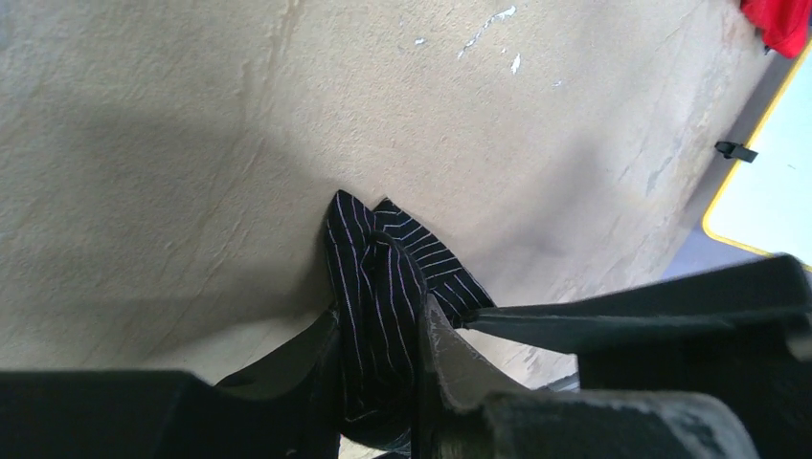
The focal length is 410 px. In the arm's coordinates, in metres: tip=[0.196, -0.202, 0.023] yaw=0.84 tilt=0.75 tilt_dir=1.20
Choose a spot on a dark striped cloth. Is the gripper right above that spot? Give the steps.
Dark striped cloth: pixel (393, 265)
Where the gripper would land: (358, 276)
Gap right in the image ≈ 0.002 m
Gap up in the image ≈ 0.015 m
Image right, in the arm's axes = (cos(yaw), sin(yaw)) = (cos(0.84), sin(0.84)) = (0.667, 0.745)
Image up, in the arm's axes = (-sin(yaw), cos(yaw)) = (-0.745, 0.667)
Move = gap right · image right + gap up · image up = 0.002 · (0.667, 0.745) + 0.015 · (-0.745, 0.667) = (-0.010, 0.011) m
Goal = tip + move = (0.196, -0.202) + (-0.010, 0.011) = (0.186, -0.191) m
Length of the move = √((-0.010)² + 0.011²) = 0.015 m
Lined up (within 0.02 m)? 0.015 < 0.02, so yes
